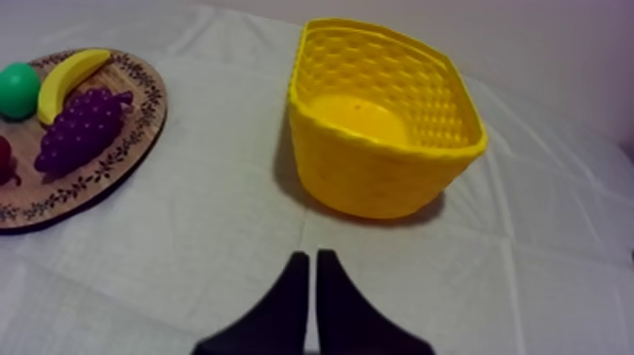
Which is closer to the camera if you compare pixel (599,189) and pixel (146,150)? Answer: Pixel (146,150), by the look of it.
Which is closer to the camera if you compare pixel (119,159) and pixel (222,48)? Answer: Pixel (119,159), by the look of it.
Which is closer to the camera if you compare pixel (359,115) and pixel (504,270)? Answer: Pixel (504,270), by the look of it.
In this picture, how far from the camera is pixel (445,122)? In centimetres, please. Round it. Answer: Depth: 38 centimetres.
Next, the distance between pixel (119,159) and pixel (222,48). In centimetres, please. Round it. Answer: 26 centimetres
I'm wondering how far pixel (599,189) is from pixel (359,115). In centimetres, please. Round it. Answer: Roughly 43 centimetres in a straight line.
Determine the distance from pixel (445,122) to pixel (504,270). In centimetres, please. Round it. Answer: 17 centimetres or so.
